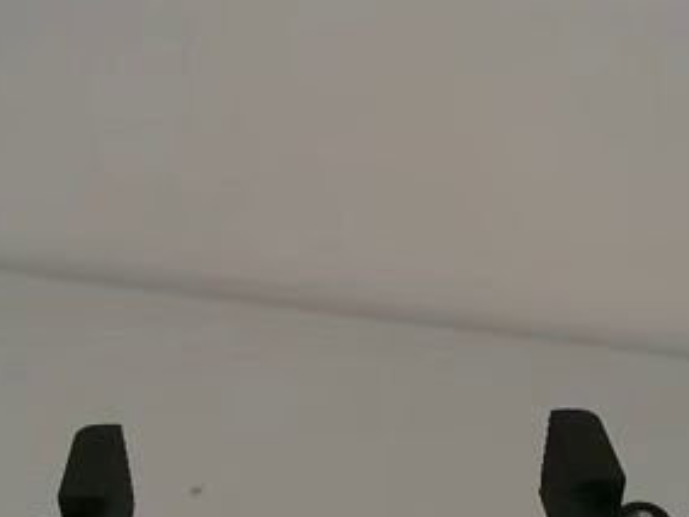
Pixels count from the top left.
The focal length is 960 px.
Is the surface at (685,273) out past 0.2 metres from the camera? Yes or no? Yes
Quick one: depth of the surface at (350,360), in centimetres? Approx. 45 centimetres
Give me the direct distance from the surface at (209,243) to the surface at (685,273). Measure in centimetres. Approx. 23 centimetres
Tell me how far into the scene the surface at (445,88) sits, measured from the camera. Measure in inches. Approx. 17 inches
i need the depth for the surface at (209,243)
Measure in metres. Approx. 0.49 metres
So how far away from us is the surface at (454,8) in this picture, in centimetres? Approx. 42 centimetres
